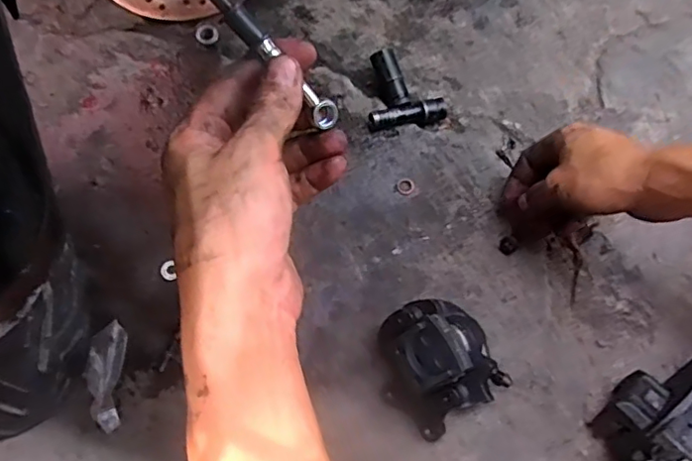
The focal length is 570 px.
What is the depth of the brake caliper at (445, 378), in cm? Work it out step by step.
Opposite edges: (408, 302), (482, 404)
Physical span ≈ 10.2 cm
Apparent span = √((482 − 408)² + (404 − 302)²) = 126 px
Distance from the camera = focal length × physical span / apparent span = 570 × 10.2 / 126 = 46.1 cm
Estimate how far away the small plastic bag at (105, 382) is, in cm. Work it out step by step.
Opposite edges: (114, 320), (104, 432)
Physical span ≈ 9.8 cm
Apparent span = √((114 − 104)² + (432 − 320)²) = 112 px
Distance from the camera = focal length × physical span / apparent span = 570 × 9.8 / 112 = 49.9 cm
